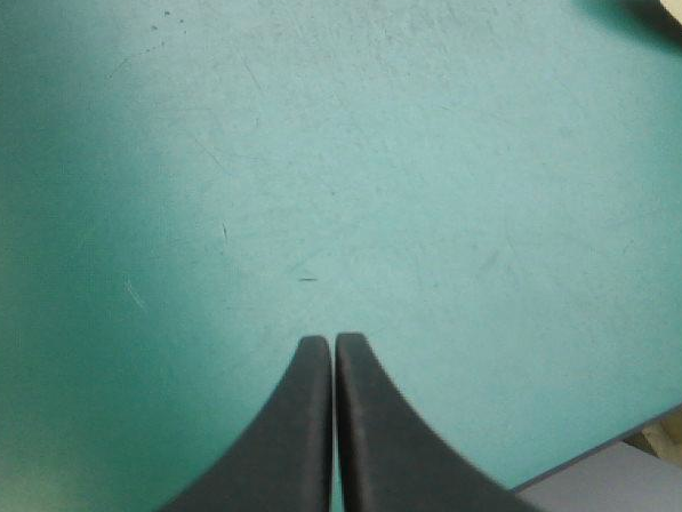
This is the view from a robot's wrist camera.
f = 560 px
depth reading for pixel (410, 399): 11.3 in.
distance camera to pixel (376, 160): 12.9 in.
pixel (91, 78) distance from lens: 12.8 in.
